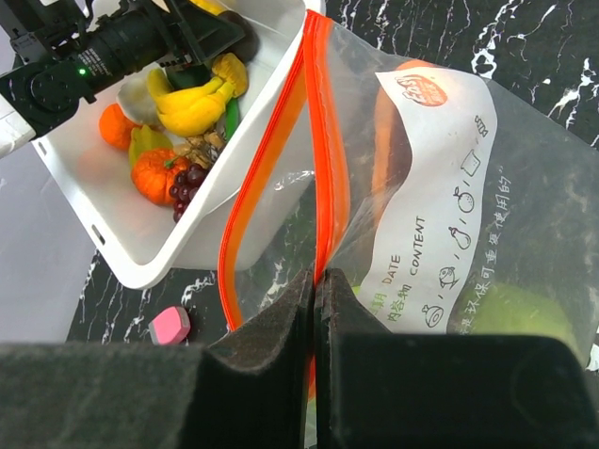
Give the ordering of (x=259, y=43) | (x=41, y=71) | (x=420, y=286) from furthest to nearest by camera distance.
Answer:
(x=259, y=43) → (x=41, y=71) → (x=420, y=286)

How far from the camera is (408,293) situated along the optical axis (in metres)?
0.159

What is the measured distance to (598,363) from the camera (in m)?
0.282

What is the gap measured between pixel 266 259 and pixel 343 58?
0.338 metres

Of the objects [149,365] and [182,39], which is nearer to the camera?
[149,365]

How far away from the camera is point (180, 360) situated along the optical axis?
0.038m

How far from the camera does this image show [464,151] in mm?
170

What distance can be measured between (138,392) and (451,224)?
154 mm

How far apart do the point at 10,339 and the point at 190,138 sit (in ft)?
1.442

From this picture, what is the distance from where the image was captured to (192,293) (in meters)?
0.551

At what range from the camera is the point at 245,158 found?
371mm

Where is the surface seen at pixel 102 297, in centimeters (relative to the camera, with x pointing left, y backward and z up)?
(30.5, -66.4, -11.5)

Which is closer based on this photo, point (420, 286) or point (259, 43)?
point (420, 286)

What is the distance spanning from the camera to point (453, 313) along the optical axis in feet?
0.555

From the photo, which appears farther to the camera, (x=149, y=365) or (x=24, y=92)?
(x=24, y=92)

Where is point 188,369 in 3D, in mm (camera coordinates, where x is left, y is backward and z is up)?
(10, -39, -14)

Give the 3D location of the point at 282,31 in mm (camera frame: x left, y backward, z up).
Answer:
(21, -519, 243)

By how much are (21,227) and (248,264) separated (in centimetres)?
39.2

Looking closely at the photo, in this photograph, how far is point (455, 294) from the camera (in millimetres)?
169

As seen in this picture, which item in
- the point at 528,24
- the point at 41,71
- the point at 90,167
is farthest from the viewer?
the point at 90,167

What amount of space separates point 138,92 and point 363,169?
566mm

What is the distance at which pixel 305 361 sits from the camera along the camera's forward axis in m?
0.113

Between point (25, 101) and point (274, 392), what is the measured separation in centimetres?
43.5
